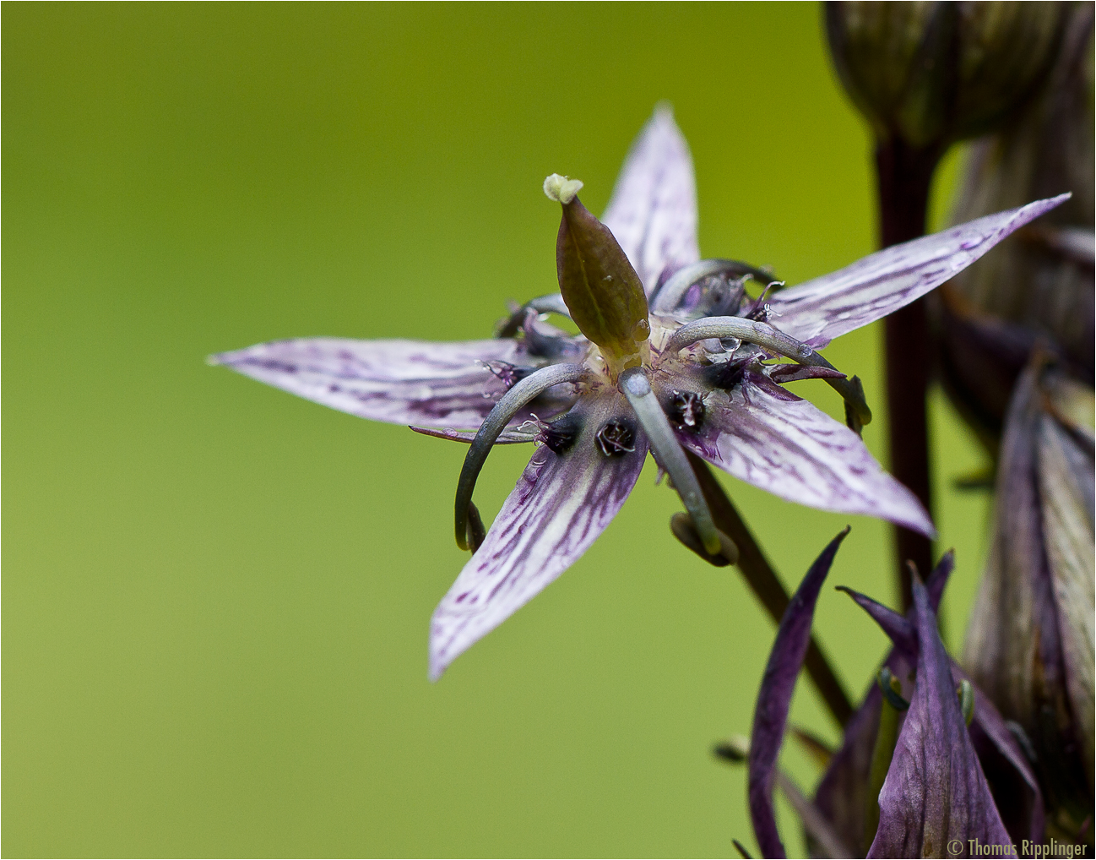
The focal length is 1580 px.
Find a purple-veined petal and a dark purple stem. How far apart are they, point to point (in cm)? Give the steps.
Purple-veined petal: at (386, 378), depth ≈ 5.6 cm
Dark purple stem: at (905, 341), depth ≈ 6.3 cm
Difference across the image ≈ 2.0 cm
Depth difference = 6.3 − 5.6 = 0.7 cm
Total distance = √(difference across the image² + depth difference²) = √(2.0² + 0.7²) = 2.1 cm
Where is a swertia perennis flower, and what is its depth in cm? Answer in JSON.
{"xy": [635, 385], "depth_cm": 4.8}
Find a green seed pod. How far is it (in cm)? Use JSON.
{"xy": [598, 281], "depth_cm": 4.9}
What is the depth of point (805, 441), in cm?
4.6
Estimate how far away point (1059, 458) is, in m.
0.057
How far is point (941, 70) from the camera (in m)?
0.059
